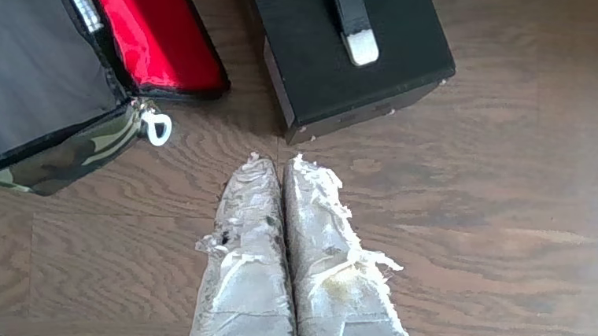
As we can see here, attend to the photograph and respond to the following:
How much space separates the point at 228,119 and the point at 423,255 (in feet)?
0.946

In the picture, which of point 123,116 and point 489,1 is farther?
point 489,1

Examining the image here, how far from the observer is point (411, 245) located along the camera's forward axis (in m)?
0.627

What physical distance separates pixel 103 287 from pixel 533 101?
1.883ft

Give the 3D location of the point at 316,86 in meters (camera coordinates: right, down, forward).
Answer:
(0.015, -0.076, 0.493)

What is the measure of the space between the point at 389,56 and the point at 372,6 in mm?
51

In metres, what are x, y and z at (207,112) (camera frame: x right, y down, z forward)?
(-0.114, -0.067, 0.622)

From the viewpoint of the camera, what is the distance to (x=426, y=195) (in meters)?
0.637

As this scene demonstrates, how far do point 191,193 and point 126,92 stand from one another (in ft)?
0.579

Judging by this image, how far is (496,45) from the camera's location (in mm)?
673

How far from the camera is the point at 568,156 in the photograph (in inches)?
26.17

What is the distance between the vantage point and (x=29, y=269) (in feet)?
1.884

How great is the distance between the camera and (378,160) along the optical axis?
2.087 feet

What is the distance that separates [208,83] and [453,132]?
0.304m

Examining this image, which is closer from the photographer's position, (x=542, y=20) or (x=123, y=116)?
(x=123, y=116)

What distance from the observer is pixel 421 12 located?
1.675 feet

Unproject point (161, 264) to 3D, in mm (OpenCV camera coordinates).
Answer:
(-167, 117, 592)

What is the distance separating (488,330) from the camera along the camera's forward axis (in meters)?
0.626

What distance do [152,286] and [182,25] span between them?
31.1 cm

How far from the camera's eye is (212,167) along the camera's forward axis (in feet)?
2.015

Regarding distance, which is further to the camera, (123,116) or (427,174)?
(427,174)
